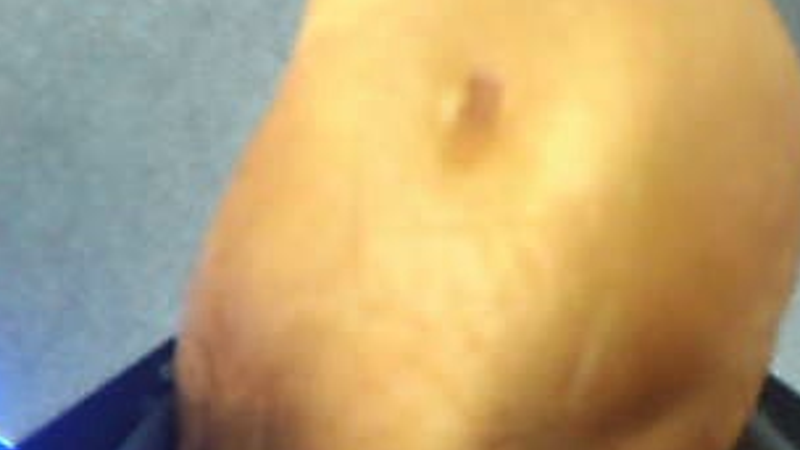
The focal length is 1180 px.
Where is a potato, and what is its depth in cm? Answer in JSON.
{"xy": [496, 275], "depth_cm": 8.3}
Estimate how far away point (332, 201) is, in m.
0.089
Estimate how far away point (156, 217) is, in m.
0.329
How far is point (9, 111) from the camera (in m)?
0.329
